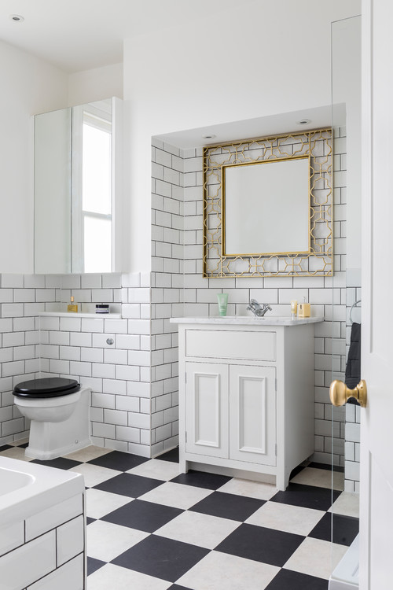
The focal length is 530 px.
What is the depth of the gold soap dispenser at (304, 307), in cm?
349.6
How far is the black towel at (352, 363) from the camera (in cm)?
158.0
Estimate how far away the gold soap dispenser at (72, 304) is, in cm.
421.9
